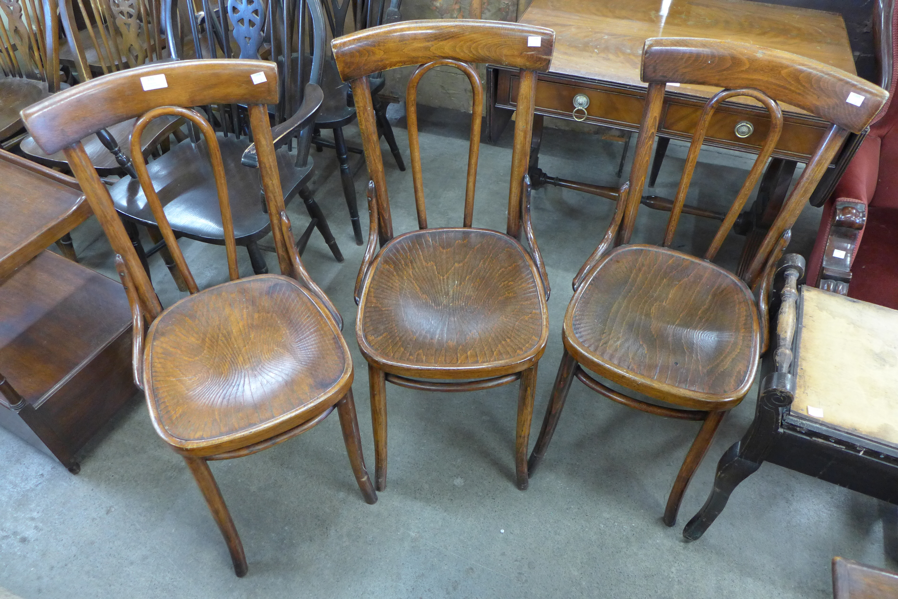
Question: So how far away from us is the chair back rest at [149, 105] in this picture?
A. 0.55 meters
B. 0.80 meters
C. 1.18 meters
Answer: C.

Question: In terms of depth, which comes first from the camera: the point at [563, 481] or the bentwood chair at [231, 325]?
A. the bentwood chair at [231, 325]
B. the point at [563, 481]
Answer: A.

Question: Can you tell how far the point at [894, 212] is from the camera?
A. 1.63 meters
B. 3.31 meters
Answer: A.

